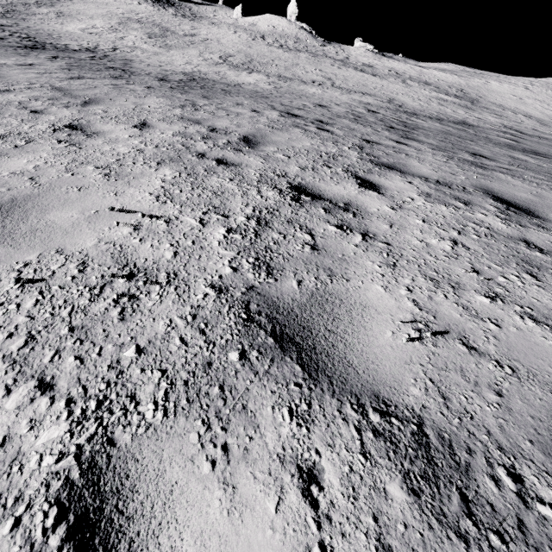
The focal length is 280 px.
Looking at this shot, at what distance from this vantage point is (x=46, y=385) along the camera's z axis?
1.22 m

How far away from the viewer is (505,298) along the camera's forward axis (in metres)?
2.04

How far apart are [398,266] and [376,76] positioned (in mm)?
35121

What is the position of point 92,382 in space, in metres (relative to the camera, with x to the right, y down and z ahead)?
(-0.83, 0.48, 1.25)

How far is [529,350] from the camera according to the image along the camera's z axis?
1.66m

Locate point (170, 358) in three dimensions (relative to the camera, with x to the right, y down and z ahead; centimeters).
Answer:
(-53, 41, 138)

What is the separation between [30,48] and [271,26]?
48.4 m

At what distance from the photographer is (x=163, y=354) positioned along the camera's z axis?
139 cm

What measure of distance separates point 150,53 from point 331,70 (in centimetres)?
1731

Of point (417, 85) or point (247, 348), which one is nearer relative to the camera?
point (247, 348)

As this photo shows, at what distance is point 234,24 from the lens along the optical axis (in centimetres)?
4919

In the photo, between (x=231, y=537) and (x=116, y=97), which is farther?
(x=116, y=97)

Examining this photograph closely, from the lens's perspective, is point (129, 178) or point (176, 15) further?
point (176, 15)

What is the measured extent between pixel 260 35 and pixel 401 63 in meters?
22.2

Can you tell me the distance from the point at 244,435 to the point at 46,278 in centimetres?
159

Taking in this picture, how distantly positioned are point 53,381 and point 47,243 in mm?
1257

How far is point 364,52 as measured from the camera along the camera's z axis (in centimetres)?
4775

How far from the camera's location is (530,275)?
2.33m

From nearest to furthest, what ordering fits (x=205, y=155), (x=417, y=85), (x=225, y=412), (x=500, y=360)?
(x=225, y=412), (x=500, y=360), (x=205, y=155), (x=417, y=85)

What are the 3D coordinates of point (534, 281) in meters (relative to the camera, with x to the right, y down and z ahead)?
(2.12, 0.05, 2.26)

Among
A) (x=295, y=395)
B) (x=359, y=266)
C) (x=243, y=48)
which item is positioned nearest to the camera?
(x=295, y=395)

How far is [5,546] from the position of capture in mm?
841

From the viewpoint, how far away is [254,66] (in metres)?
25.2
